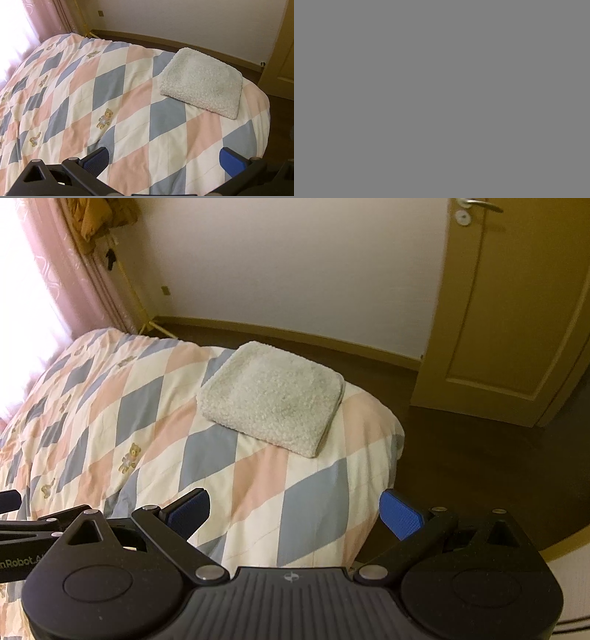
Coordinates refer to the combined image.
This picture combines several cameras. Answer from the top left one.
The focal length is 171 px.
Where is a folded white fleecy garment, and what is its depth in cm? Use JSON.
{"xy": [202, 86], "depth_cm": 55.7}
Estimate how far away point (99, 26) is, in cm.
200.6
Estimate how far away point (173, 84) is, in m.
0.577
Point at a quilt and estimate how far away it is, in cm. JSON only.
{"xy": [81, 98], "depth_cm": 61.9}
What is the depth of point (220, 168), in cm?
43.2
